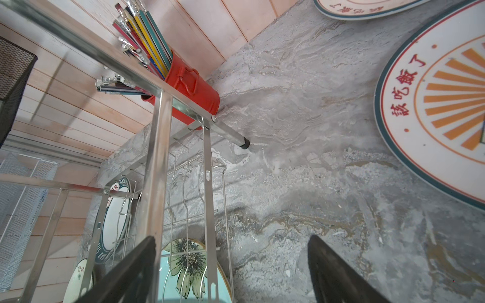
Only counting the approach direction, the dish rack at pixel 58,19 is forward of the fingertip plane by 70 millimetres.
The left/right displacement of the dish rack at pixel 58,19 relative to the tool tip is 108 millimetres left.
From the hand camera's perspective, the dish rack at pixel 58,19 is offset from the gripper centerline by 108 millimetres up.
